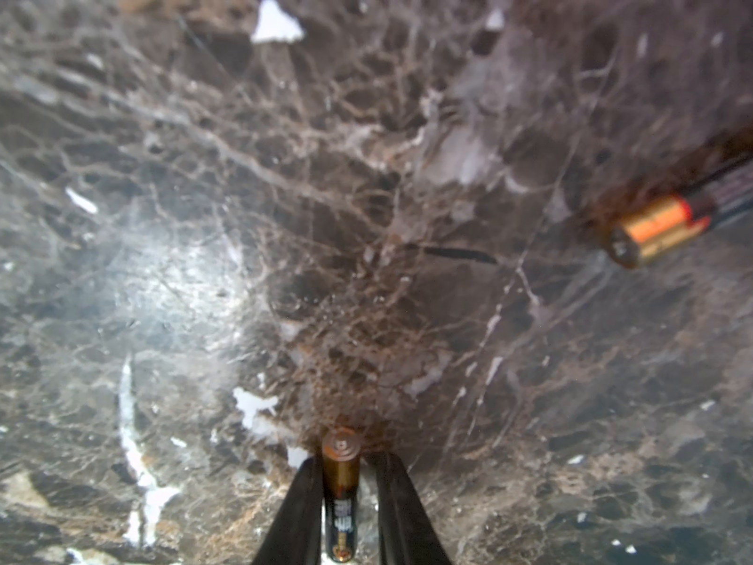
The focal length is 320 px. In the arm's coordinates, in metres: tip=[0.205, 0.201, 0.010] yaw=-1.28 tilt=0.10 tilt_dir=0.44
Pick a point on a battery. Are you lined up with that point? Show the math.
Battery: pixel (341, 446)
Spot straight below the gripper: (345, 474)
Error right in the image ≈ -0.001 m
Error up in the image ≈ 0.013 m
Image right, in the arm's axes = (cos(yaw), sin(yaw)) = (cos(-1.28), sin(-1.28)) = (0.287, -0.958)
Image up, in the arm's axes = (-sin(yaw), cos(yaw)) = (0.958, 0.287)
Move = error right * image right + error up * image up = -0.001 * (0.287, -0.958) + 0.013 * (0.958, 0.287) = (0.012, 0.005) m
Target = tip + move = (0.205, 0.201) + (0.012, 0.005) = (0.217, 0.206) m
Distance to move = sqrt(0.012^2 + 0.005^2) = 0.013 m
Lined up (within 0.02 m)? 0.013 < 0.02, so yes
